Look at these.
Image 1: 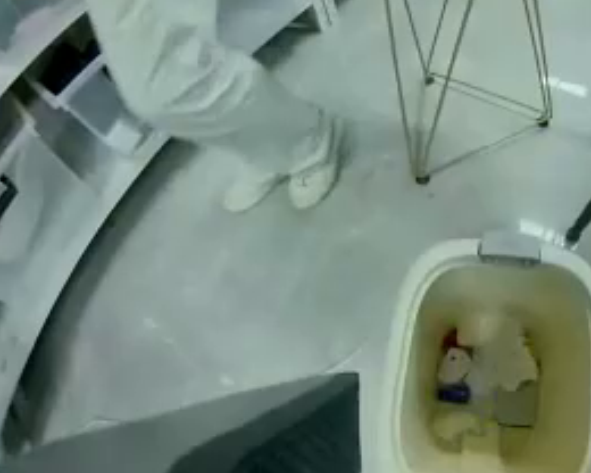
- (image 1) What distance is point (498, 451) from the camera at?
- 45.7 cm.
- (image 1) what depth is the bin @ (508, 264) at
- 29.9 cm.
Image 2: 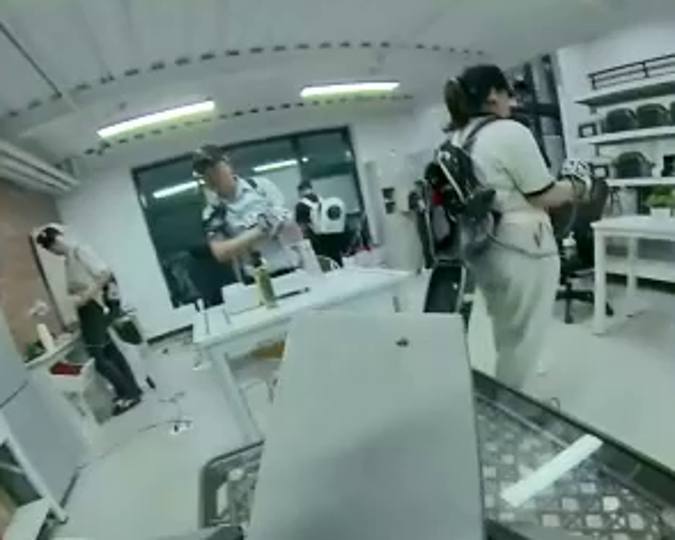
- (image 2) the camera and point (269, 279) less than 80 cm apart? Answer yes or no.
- No.
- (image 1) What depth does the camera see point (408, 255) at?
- 75.9 cm.
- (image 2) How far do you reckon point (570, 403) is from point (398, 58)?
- 407.4 cm.
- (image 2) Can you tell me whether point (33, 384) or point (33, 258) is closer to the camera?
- Point (33, 384).
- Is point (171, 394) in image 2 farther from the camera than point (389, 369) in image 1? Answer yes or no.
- Yes.
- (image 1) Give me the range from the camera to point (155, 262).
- 107.7 cm.
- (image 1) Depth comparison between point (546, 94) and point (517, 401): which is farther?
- Point (546, 94).
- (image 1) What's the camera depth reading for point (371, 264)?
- 79.1 cm.
